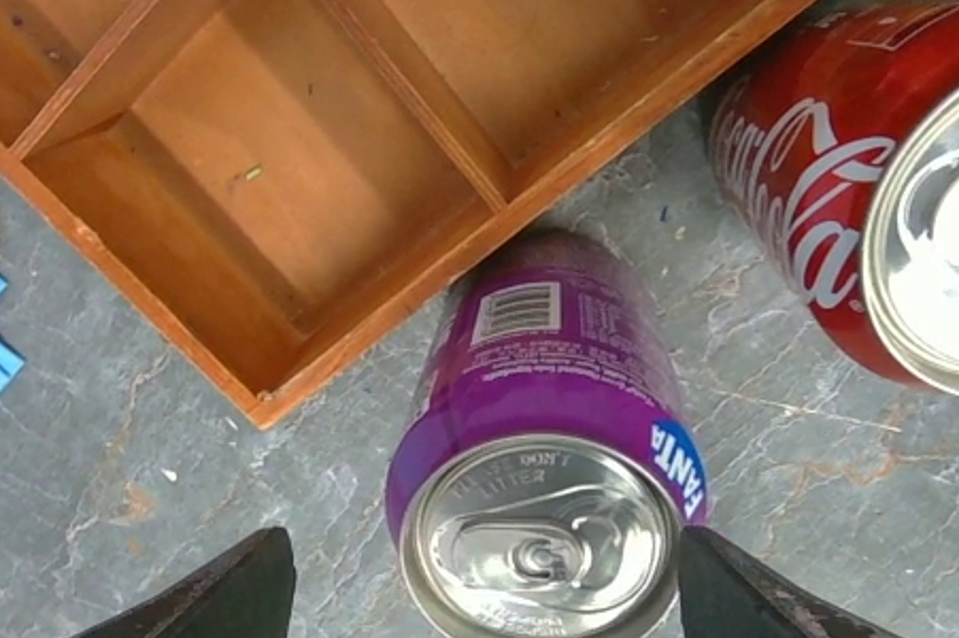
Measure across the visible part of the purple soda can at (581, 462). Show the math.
Physical size ≈ 5.9 cm
Edge pixels: (418, 403), (706, 507)
Apparent size = sqrt((706 - 418)^2 + (507 - 403)^2) = 306 px
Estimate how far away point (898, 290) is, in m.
0.127
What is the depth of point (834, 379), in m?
0.255
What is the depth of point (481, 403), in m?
0.150
